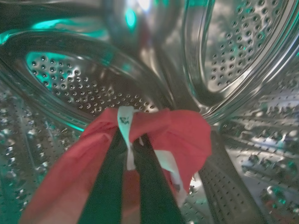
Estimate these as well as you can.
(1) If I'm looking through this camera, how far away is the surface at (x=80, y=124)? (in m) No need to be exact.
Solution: 0.29
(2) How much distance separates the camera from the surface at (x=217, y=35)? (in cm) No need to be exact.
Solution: 27
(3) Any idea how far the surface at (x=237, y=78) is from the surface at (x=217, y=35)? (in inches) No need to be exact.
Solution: 4
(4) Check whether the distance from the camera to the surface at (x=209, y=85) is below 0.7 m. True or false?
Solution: true
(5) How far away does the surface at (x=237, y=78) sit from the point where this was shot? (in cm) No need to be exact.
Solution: 32
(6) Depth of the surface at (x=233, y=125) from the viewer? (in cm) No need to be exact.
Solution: 33
